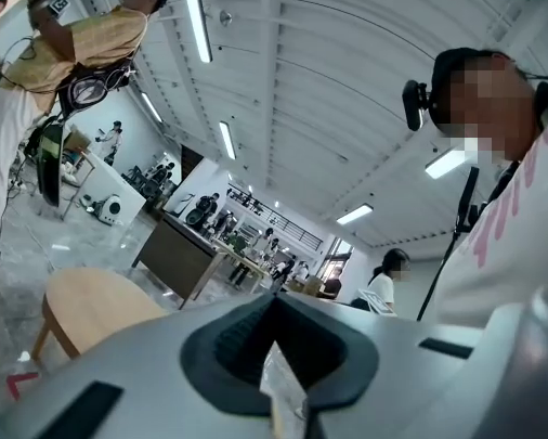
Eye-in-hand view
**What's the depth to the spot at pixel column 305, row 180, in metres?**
3.434 metres

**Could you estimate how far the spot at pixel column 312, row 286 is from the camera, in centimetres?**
392.2 centimetres

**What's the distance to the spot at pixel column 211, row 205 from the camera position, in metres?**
3.724 metres

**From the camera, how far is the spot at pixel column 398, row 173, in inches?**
74.4 inches

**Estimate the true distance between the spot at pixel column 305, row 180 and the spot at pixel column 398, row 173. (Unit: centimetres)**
186.6 centimetres

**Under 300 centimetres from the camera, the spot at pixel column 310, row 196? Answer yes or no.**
no

